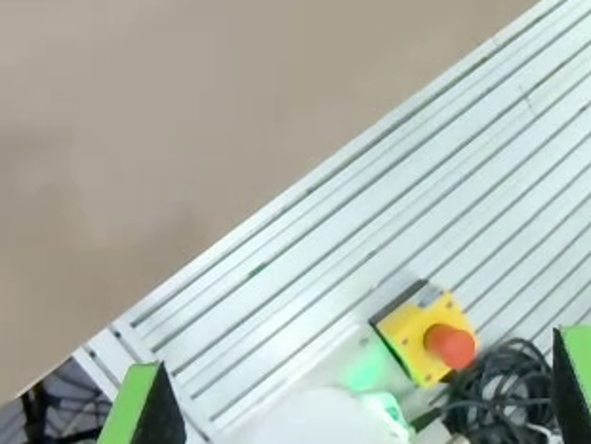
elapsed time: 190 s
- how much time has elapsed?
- 190 s
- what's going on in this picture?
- a gripper's view looking down at a grooved metal surface beside a plain brown area, with a yellow box with a red button and some coiled black cable near the bottom.
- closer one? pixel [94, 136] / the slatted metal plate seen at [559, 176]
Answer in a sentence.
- Looking at pixel [94, 136] and the slatted metal plate seen at [559, 176], what sits nearer the lens is pixel [94, 136].
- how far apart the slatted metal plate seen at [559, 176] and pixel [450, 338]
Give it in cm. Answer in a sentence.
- Measured in 3D, the distance from the slatted metal plate seen at [559, 176] to pixel [450, 338] is 25.8 centimetres.
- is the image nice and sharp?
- no, it's a bit blurry
